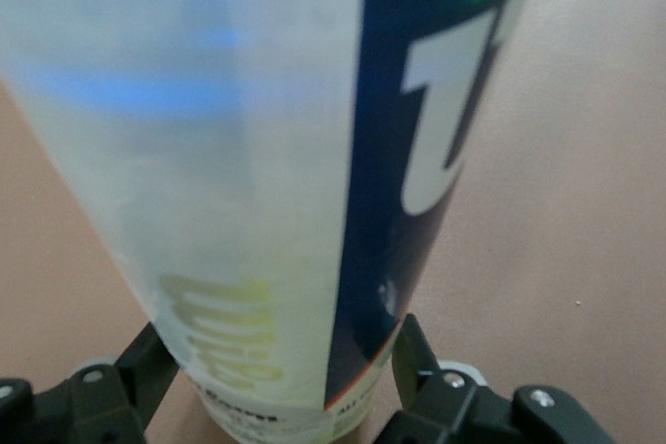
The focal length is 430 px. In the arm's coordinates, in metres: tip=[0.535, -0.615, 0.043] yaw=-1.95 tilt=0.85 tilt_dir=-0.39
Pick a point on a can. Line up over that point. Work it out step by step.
Can: pixel (279, 132)
Where the gripper would land: (291, 383)
Error right in the image ≈ 0.005 m (as if seen from straight overhead; perspective puts the point's pixel left of the landing spot)
Error up in the image ≈ -0.022 m (as if seen from straight overhead; perspective puts the point's pixel above the landing spot)
Image right, in the arm's axes = (cos(yaw), sin(yaw)) = (cos(-1.95), sin(-1.95)) = (-0.370, -0.929)
Image up, in the arm's axes = (-sin(yaw), cos(yaw)) = (0.929, -0.370)
Move = error right × image right + error up × image up = 0.005 × (-0.370, -0.929) + (-0.022) × (0.929, -0.370) = (-0.022, 0.003) m
Target = tip + move = (0.535, -0.615) + (-0.022, 0.003) = (0.513, -0.612) m
Length of the move = √((-0.022)² + 0.003²) = 0.022 m
Lined up before the move (within 0.02 m)? 0.022 ≥ 0.02, so no
